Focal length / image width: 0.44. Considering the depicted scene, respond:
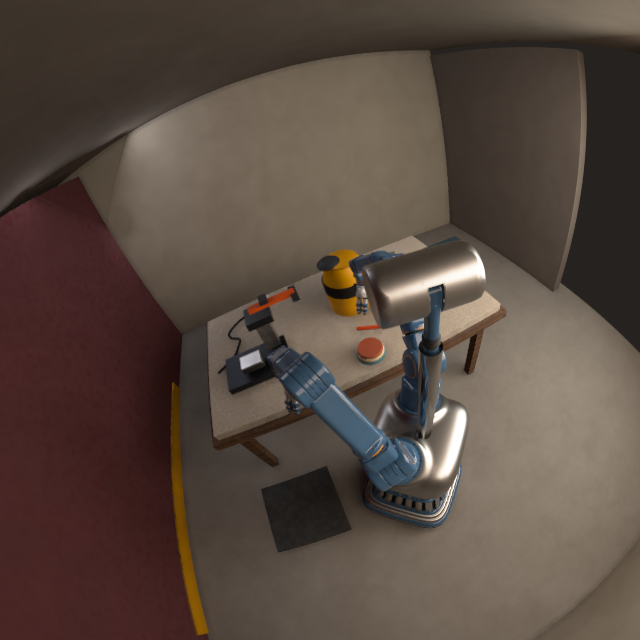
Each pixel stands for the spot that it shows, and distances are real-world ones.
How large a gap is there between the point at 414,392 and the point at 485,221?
9.433 ft

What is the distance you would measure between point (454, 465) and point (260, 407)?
936 millimetres

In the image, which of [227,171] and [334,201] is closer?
[227,171]

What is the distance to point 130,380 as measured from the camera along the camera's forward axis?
1.88 metres

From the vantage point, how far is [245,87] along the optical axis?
1.89m

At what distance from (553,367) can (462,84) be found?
9.169 feet

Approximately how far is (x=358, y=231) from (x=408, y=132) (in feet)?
4.35

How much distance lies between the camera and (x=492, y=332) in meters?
2.12

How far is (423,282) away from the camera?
0.42 m

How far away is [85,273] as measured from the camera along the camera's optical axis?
5.581 ft

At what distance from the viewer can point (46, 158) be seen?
85.7 centimetres

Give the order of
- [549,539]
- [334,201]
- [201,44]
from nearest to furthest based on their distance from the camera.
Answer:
[201,44]
[549,539]
[334,201]

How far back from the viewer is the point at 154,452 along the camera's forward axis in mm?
1755

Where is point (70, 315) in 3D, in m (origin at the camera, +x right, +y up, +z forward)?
(-1.698, 0.031, 1.411)

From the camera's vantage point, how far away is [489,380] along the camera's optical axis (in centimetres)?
183.7

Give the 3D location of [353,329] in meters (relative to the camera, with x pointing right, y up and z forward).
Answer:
(0.184, -0.052, 1.557)

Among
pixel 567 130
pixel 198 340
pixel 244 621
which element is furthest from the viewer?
pixel 198 340

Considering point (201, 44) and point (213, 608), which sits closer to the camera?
point (201, 44)

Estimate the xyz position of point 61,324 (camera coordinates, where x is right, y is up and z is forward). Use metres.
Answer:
(-1.665, -0.029, 1.296)

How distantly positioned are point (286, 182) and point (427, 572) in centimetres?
332.3

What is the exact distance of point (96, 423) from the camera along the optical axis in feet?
4.29

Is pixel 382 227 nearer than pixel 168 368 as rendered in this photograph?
No

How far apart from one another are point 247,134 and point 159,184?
3.120 ft
